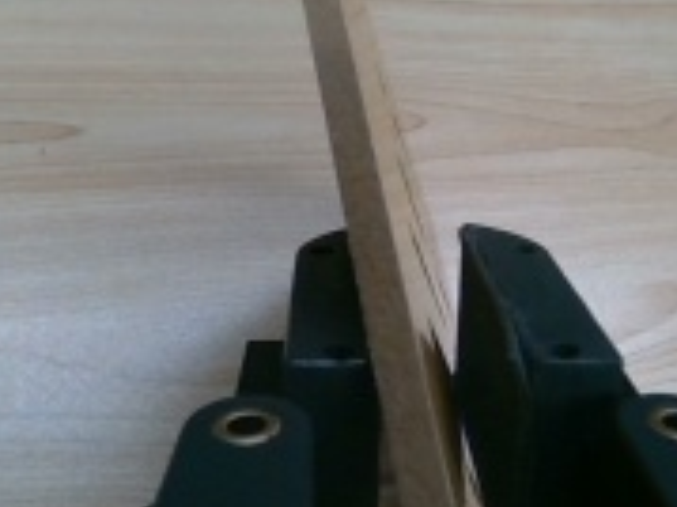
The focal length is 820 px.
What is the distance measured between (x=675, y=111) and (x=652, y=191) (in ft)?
0.12

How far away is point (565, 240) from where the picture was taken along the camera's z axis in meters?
0.24

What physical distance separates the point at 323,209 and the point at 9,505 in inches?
4.10

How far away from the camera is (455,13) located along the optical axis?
0.27 metres

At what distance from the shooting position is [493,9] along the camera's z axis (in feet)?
0.91

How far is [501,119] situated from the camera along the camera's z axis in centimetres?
25.4

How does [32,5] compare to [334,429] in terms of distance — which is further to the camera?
[32,5]

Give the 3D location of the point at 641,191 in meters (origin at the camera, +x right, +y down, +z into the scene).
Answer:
(0.094, -0.019, 0.255)

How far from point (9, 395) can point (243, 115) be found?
0.10m

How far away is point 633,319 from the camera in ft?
0.75

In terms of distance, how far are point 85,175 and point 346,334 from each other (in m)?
0.14

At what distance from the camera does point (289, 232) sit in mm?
214

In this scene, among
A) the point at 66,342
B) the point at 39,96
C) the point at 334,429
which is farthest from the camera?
the point at 39,96

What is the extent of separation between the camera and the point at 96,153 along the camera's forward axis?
0.691 ft

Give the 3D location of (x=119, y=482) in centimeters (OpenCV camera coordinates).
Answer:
(-4.7, 4.9, 17.4)

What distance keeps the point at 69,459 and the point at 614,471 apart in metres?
0.13

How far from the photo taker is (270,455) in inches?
2.64

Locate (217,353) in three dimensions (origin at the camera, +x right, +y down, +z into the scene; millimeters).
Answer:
(-28, 24, 193)

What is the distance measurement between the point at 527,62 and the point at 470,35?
2.0 cm

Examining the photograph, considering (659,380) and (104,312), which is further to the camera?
(659,380)

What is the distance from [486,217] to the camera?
0.23 metres

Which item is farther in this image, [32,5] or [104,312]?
[32,5]

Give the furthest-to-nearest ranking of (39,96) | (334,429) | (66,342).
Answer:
(39,96)
(66,342)
(334,429)
